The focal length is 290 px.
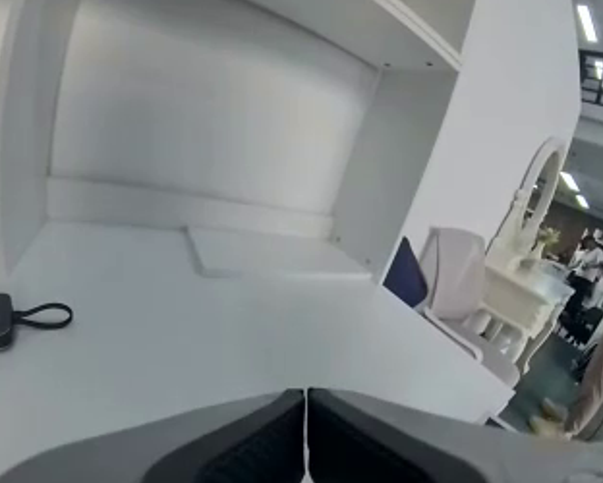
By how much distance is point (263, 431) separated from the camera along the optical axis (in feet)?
0.239

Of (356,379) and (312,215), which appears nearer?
(356,379)

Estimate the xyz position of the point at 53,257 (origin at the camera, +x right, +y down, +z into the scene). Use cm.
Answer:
(-38.3, 2.4, 37.3)

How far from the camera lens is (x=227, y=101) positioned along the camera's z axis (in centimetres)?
56.7

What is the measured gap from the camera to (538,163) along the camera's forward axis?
54.45 inches

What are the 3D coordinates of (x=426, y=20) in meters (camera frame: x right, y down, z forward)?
(0.288, -0.522, 0.556)

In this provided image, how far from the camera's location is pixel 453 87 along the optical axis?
52.6cm

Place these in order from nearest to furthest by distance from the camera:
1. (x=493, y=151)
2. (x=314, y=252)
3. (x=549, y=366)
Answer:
1. (x=314, y=252)
2. (x=493, y=151)
3. (x=549, y=366)

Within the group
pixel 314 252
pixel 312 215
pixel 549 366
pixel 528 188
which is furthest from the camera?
pixel 549 366

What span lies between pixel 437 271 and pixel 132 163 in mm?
1094

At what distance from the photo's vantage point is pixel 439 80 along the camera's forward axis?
21.70 inches

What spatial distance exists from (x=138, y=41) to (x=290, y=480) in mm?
648

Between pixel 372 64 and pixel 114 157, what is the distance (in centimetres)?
63.7

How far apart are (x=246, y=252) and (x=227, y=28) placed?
1.500ft

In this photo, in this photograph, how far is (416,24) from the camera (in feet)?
1.381

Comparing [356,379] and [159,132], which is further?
[159,132]

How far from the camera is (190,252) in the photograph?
0.537 metres

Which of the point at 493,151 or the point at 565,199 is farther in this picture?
the point at 565,199

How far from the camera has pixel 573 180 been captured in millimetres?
4003

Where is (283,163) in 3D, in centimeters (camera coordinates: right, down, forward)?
(-4.4, -18.8, 68.6)

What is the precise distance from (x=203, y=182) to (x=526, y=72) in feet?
4.865

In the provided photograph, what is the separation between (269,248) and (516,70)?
1327mm

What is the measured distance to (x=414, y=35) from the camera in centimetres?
44.0
